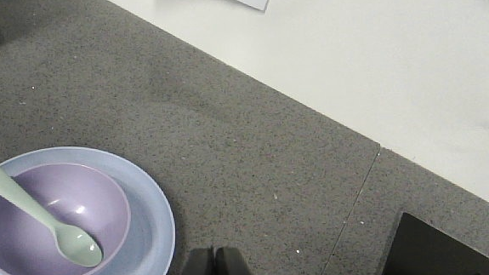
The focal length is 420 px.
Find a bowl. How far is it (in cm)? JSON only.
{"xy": [79, 195], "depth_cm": 46.5}
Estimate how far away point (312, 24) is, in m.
0.575
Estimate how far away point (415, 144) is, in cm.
60.4
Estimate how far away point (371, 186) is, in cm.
57.7
